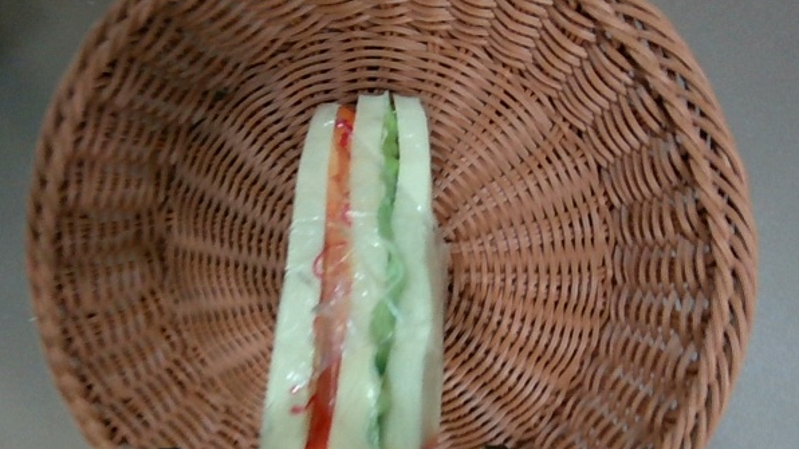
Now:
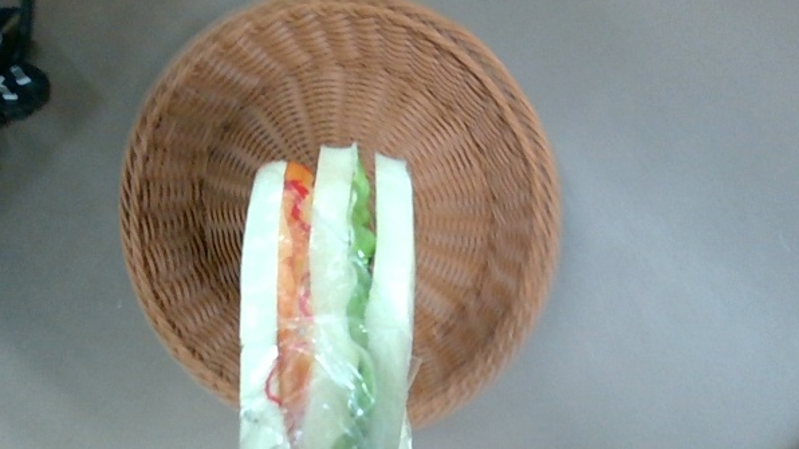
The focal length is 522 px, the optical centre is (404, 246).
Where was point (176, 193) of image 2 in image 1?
[127, 183]
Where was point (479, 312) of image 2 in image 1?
[554, 444]
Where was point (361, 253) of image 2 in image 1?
moved
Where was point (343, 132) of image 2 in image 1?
hidden
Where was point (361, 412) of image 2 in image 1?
moved
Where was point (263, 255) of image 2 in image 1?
moved
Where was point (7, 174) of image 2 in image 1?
out of view
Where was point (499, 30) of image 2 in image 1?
[678, 17]
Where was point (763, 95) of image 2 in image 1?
out of view
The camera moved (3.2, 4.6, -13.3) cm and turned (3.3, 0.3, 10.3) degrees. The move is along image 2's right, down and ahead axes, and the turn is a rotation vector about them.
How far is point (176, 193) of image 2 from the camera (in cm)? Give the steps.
Same point in image 1: (127, 183)
Lens distortion: small
With the camera's turn undone = (127, 183) rotated by (-3.3, -0.3, -10.3) degrees = (120, 264)
Shift in y = 264 - 193 = 71 px
Pixels from centre = 264 - 246 = 18 px
Depth = (focal length × move down - pixels from centre × move ahead) / shift = (522 × 4.6 - 18 × (-13.3)) / 71 = (2401.2 - (-239.4)) / 71 = 2640.6 / 71 = 37.2 cm
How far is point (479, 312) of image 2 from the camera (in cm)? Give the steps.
Same point in image 1: (554, 444)
Lens distortion: small
With the camera's turn undone = (554, 444) rotated by (-3.3, -0.3, -10.3) degrees = (591, 448)
Shift in y = 448 - 312 = 136 px
Pixels from centre = 448 - 246 = 202 px
Depth = (focal length × move down - pixels from centre × move ahead) / shift = (522 × 4.6 - 202 × (-13.3)) / 136 = (2401.2 - (-2686.6)) / 136 = 5087.8 / 136 = 37.4 cm
